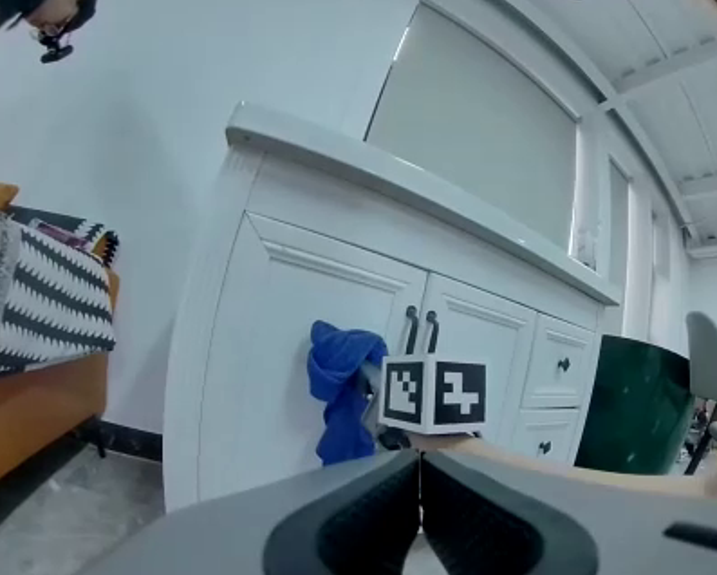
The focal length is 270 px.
> i need the depth for the surface at (430, 402)
A: 4.7 inches
B: 11.9 inches
C: 7.4 inches
C
> which of the surface at (439, 382) and the cloth at (344, 389) does the camera see from farther away
A: the cloth at (344, 389)
B: the surface at (439, 382)
A
> Find the depth of the cabinet at (251, 349).
A: 14.1 inches
B: 6.8 inches
A
